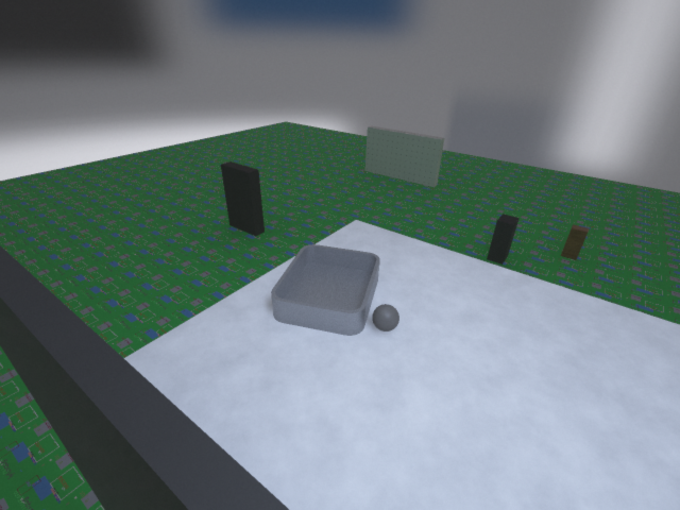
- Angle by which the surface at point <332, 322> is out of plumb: 0°
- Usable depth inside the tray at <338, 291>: 51 mm
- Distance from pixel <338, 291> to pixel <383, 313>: 163 mm
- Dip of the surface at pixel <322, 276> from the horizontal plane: 0°
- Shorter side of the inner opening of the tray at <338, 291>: 189 mm
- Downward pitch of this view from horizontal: 31°
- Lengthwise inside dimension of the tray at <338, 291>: 231 mm
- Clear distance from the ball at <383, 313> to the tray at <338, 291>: 13 mm
